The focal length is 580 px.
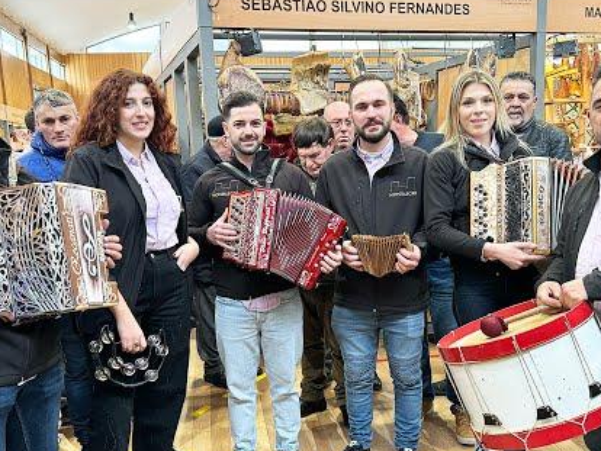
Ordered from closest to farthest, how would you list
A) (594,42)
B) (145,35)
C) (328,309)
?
1. (328,309)
2. (594,42)
3. (145,35)

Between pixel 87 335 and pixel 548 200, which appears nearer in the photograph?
pixel 87 335

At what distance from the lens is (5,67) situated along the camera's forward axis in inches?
623

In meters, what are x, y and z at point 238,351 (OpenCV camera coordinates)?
(-0.31, 0.63, 2.88)

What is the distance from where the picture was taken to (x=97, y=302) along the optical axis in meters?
1.73

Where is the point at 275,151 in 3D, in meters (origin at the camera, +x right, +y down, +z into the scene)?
(-0.21, -0.60, 4.76)

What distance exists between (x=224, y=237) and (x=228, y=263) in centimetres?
25

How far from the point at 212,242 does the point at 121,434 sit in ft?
3.15

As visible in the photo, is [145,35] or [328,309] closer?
[328,309]

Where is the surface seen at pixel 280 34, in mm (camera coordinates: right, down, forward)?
(-150, -1456, 4512)

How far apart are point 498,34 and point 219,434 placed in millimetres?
3561

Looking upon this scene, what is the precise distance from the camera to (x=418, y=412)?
2921 millimetres

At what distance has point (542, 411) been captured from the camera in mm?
1805

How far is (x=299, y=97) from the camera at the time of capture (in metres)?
4.67

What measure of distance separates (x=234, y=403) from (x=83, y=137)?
4.93ft

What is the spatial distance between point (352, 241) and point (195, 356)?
292 centimetres

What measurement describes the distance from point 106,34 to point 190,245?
19816 millimetres

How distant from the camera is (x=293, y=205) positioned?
2621 millimetres

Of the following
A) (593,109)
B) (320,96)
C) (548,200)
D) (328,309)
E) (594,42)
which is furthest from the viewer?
(594,42)

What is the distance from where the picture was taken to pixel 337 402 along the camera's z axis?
3.85 metres

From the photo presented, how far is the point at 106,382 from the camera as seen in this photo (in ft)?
6.87

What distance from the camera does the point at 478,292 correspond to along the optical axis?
2814mm

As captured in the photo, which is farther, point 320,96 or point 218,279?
point 320,96
